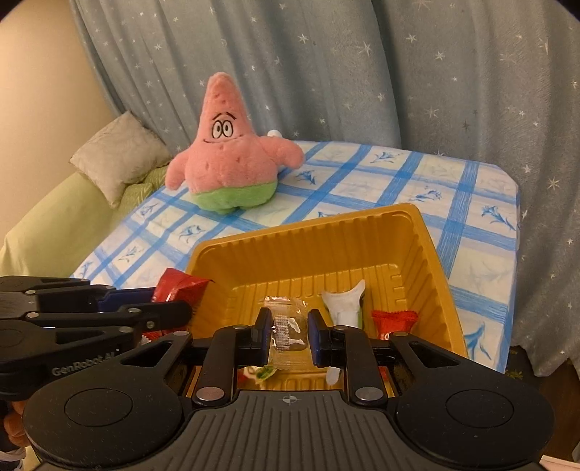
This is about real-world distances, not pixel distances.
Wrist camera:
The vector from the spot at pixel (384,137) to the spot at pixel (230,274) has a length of 43 cm.
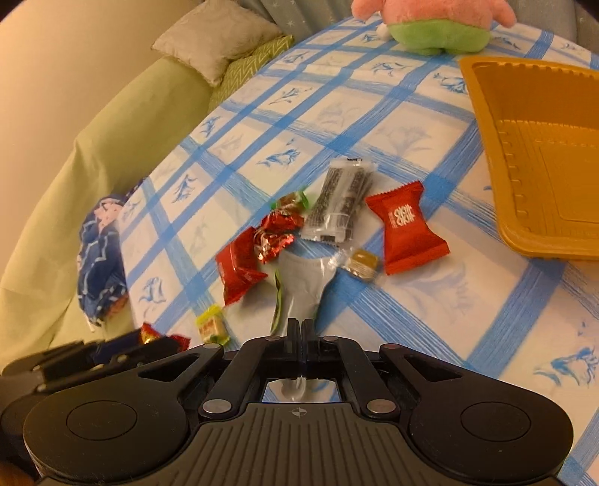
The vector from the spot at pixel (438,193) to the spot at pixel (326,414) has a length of 21 cm.
